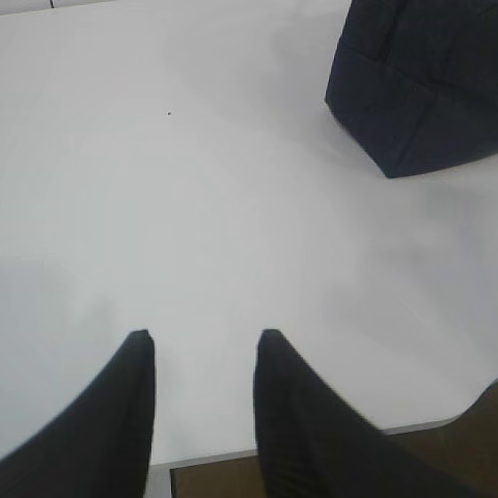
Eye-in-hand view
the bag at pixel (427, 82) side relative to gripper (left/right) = right
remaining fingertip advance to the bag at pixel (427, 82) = 11.8 in
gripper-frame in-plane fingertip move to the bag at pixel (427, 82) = right: 6.7 in and up: 1.5 in
